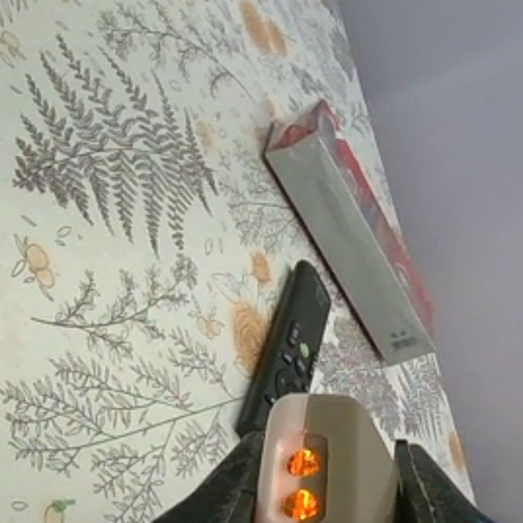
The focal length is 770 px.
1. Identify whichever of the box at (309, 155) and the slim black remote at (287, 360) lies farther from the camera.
The box.
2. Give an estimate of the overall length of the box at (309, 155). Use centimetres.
About 19.6cm.
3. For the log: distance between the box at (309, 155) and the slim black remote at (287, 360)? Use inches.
About 5.9in.
